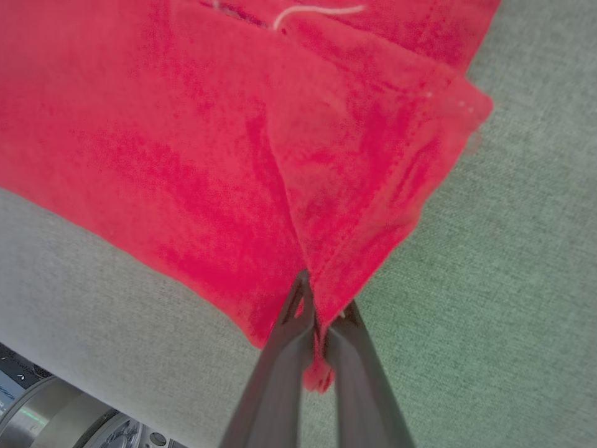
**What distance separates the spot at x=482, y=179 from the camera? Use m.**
Around 0.098 m.

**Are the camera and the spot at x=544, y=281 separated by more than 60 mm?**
Yes.

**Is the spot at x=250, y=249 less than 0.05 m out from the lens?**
No.

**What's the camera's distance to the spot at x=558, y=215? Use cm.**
Around 9.3 cm.

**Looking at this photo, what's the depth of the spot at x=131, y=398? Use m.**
Around 0.155 m.

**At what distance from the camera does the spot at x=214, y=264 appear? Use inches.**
Around 4.9 in.

